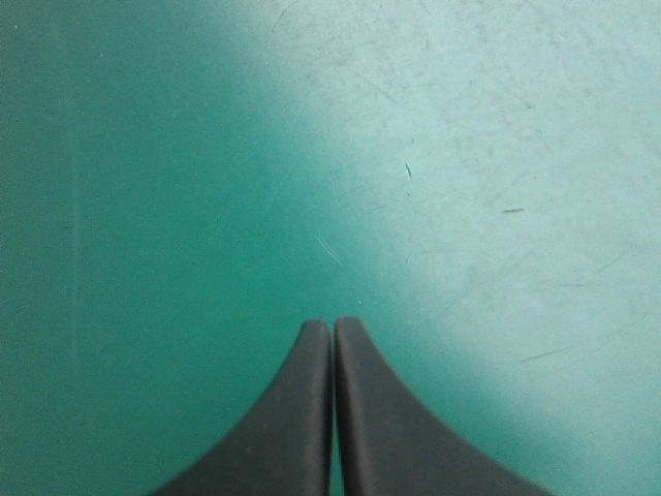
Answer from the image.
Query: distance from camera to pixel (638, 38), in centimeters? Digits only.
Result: 23.5
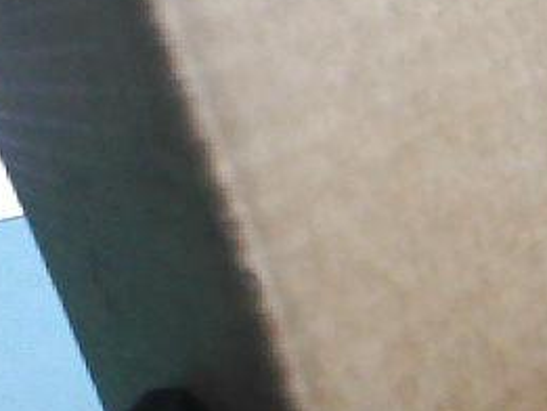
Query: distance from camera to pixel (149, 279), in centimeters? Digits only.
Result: 11.8
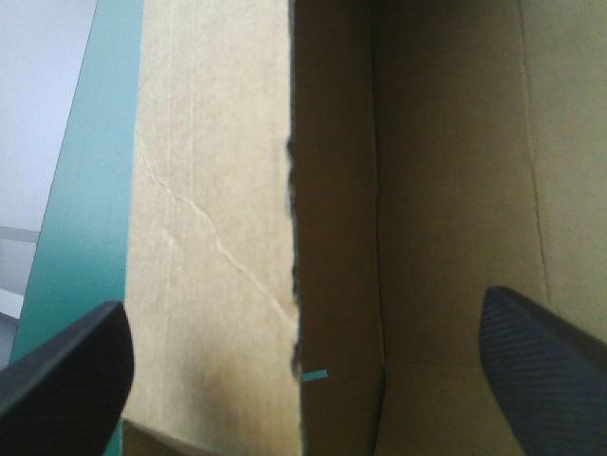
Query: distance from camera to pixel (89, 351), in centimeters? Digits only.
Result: 9.8
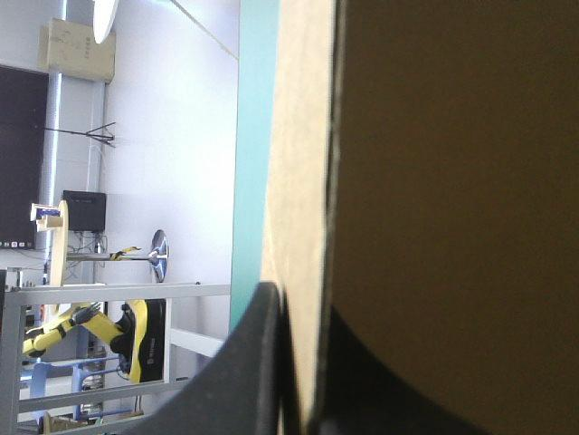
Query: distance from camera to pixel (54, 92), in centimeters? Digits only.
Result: 419.0
